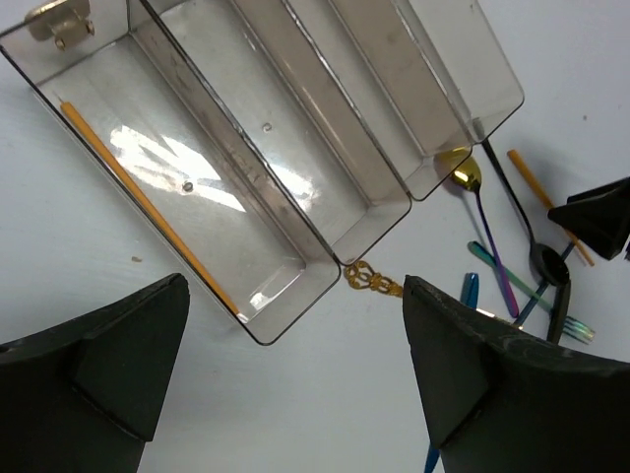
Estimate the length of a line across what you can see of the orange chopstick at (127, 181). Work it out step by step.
Physical size ≈ 19.0 cm
Edges: (62, 102), (237, 313)
Size in pixels = sqrt((237 - 62)^2 + (313 - 102)^2) = 274 px
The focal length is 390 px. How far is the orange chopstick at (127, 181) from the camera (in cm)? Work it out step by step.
Distance = focal length * physical size / size in pixels = 390 * 19.0 / 274 = 27.0 cm
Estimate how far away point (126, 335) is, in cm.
9.9
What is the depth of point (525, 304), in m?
0.43
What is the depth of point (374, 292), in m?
0.36
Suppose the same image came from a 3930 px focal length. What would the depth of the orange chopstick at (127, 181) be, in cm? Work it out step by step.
Distance = focal length * physical size / size in pixels = 3930 * 19.0 / 274 = 272.5 cm
